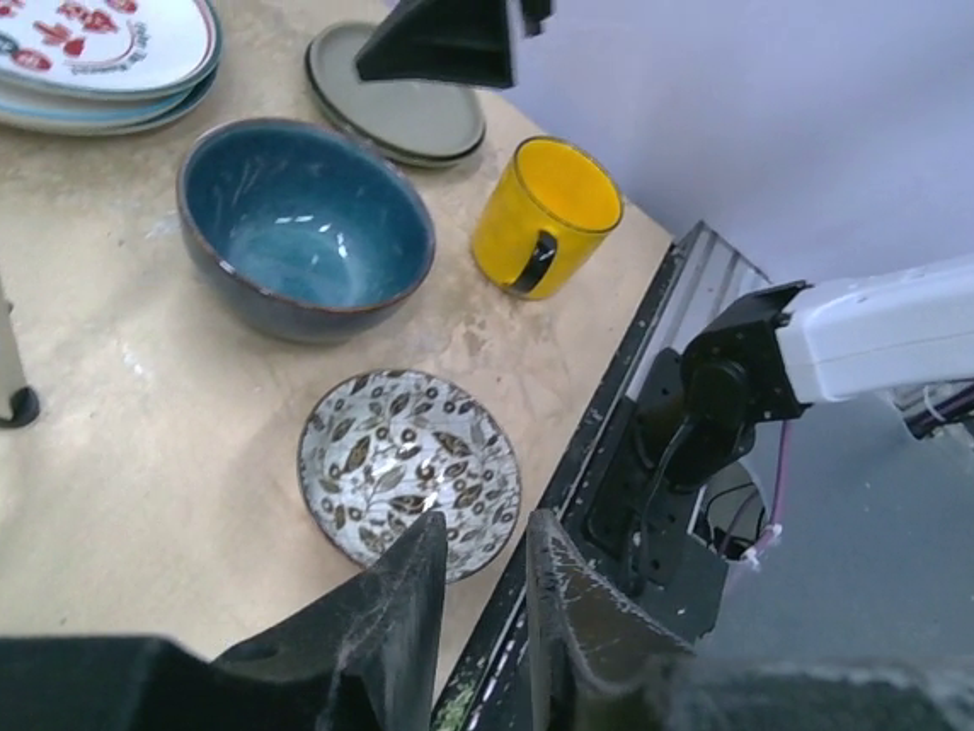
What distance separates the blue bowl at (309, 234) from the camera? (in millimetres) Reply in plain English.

The blue bowl at (309, 234) appears at a camera distance of 434 millimetres.

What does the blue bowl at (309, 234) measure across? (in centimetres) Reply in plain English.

Side to side, the width of the blue bowl at (309, 234) is about 14.1 centimetres.

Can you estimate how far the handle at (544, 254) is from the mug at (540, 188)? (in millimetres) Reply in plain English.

The 3D distance between the mug at (540, 188) and the handle at (544, 254) comes to 79 millimetres.

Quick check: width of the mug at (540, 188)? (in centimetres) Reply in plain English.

The real width of the mug at (540, 188) is roughly 7.9 centimetres.

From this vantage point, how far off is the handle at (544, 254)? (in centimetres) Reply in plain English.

The camera sees the handle at (544, 254) at a depth of 43.3 centimetres.

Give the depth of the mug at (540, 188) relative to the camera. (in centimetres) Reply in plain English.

The z-distance from the camera to the mug at (540, 188) is 48.3 centimetres.

